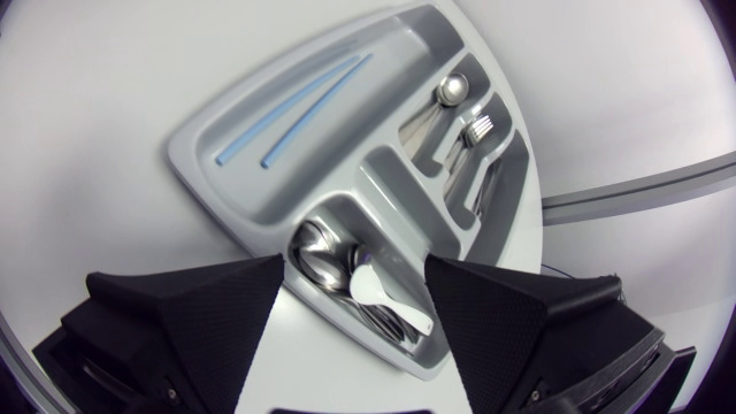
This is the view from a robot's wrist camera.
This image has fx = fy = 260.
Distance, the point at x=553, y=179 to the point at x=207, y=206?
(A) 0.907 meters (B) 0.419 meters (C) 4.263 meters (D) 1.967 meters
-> (A) 0.907 meters
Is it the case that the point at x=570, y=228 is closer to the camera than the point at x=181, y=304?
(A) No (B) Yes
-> (A) No
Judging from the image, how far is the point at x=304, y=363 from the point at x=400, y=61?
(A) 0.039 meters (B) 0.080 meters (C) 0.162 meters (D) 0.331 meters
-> (D) 0.331 meters
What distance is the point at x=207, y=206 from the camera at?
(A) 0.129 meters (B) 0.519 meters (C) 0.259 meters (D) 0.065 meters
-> (A) 0.129 meters
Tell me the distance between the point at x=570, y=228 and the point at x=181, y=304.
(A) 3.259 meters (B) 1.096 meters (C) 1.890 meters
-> (B) 1.096 meters
